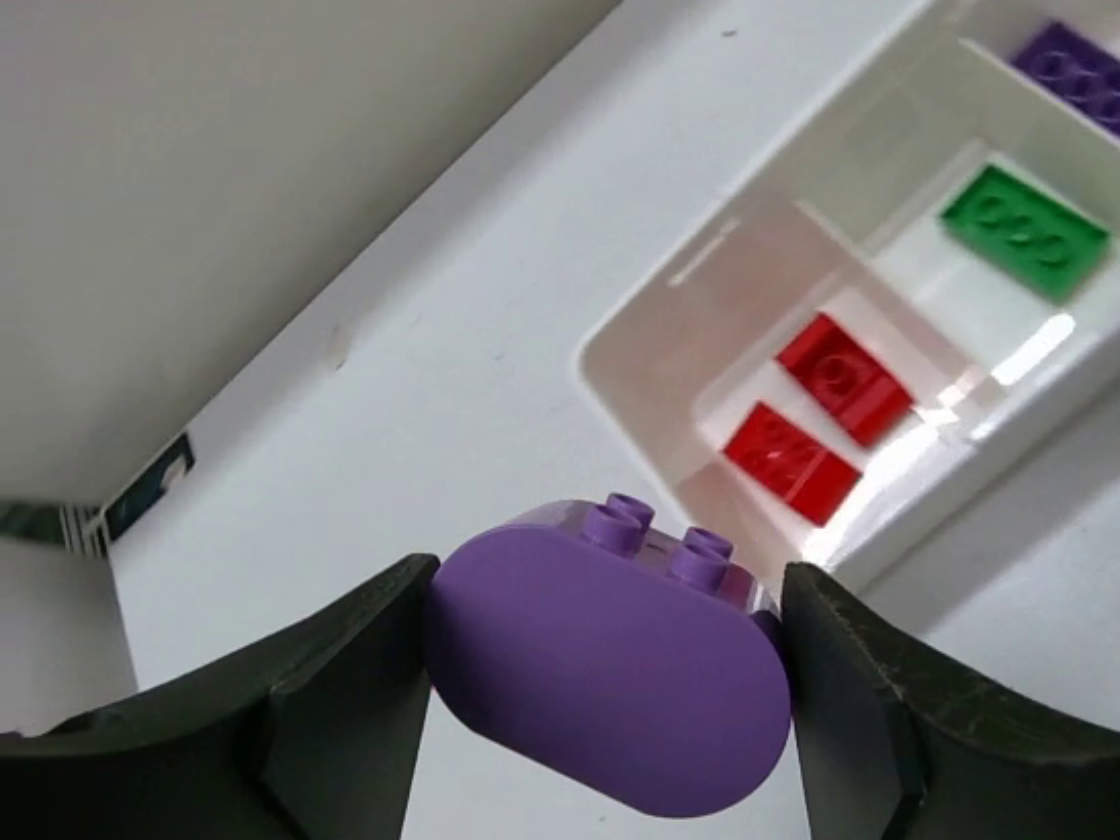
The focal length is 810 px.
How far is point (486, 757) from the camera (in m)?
0.429
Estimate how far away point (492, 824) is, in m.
0.419
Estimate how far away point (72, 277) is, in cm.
49.2
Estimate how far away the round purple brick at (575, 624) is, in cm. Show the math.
Physical span ≈ 6.1 cm
Endpoints: (446, 562), (789, 727)
Apparent span = √((789 − 446)² + (727 − 562)²) = 381 px
Distance from the camera = focal length × physical span / apparent span = 810 × 6.1 / 381 = 13.0 cm
